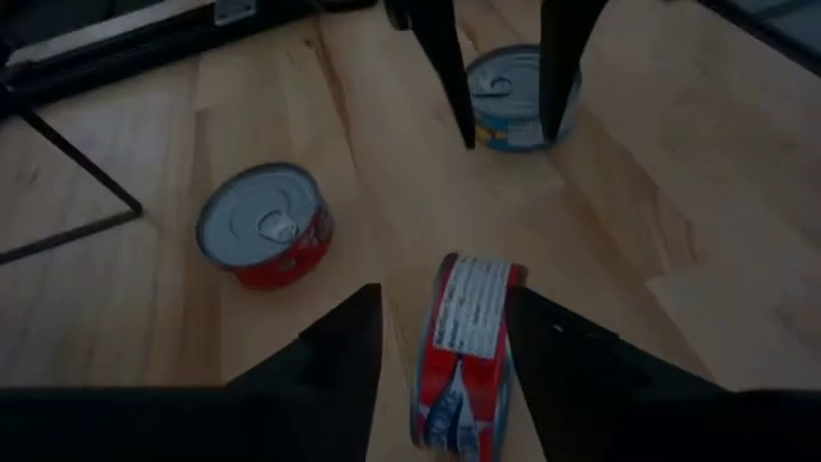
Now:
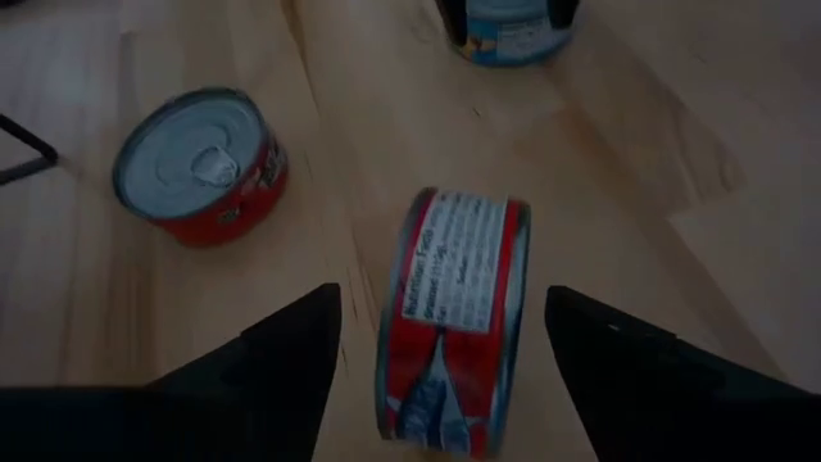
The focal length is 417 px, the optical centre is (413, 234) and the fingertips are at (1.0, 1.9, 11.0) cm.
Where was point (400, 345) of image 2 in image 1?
[430, 368]
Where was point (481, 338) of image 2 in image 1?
[488, 363]
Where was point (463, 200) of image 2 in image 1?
[478, 264]
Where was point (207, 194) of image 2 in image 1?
[270, 248]
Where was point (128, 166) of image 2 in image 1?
[208, 221]
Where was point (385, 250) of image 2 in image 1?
[414, 302]
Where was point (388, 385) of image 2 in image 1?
[420, 397]
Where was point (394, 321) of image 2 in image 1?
[427, 348]
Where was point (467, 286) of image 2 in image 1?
[479, 326]
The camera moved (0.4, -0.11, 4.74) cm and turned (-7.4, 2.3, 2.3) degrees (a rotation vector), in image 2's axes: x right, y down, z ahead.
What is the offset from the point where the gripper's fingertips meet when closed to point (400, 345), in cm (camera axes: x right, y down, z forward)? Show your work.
In image 1: (430, 368)
Lens distortion: small
With the camera's turn undone = (430, 368) rotated by (7.4, -2.3, -2.3) degrees = (417, 310)
Disparity in y = 310 - 345 = -35 px
Pixels from centre = 310 - 234 = 76 px
Depth = (focal length * move down - pixels from centre * move ahead) / disparity = (417 * (-0.11) - 76 * 4.74) / (-35) = (-45.87 - 360.24) / (-35) = -406.11 / (-35) = 11.6 cm
Right of the camera = (x - centre x) * depth / focal length = (400 - 413) * 11.6 / 417 = -0.4 cm
Down from the camera = (y - centre y) * depth / focal length = (345 - 234) * 11.6 / 417 = 3.1 cm
From the fingertips = (right, down, depth) - fingertips = (-0.4, 3.1, 11.6) - (1.0, 1.9, 11.0) = (-1.4, 1.2, 0.6) cm
Would the fingertips close on that exact spot? maybe
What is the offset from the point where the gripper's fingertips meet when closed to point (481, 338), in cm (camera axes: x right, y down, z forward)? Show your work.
In image 1: (488, 363)
Lens distortion: small
With the camera's turn undone = (488, 363) rotated by (7.4, -2.3, -2.3) degrees = (473, 303)
Disparity in y = 303 - 338 = -35 px
Pixels from centre = 303 - 234 = 69 px
Depth = (focal length * move down - pixels from centre * move ahead) / disparity = (417 * (-0.11) - 69 * 4.74) / (-35) = (-45.87 - 327.06) / (-35) = -372.93 / (-35) = 10.7 cm
Right of the camera = (x - centre x) * depth / focal length = (481 - 413) * 10.7 / 417 = 1.7 cm
Down from the camera = (y - centre y) * depth / focal length = (338 - 234) * 10.7 / 417 = 2.7 cm
From the fingertips = (right, down, depth) - fingertips = (1.7, 2.7, 10.7) - (1.0, 1.9, 11.0) = (0.7, 0.8, -0.3) cm
Would the fingertips close on that exact spot? yes
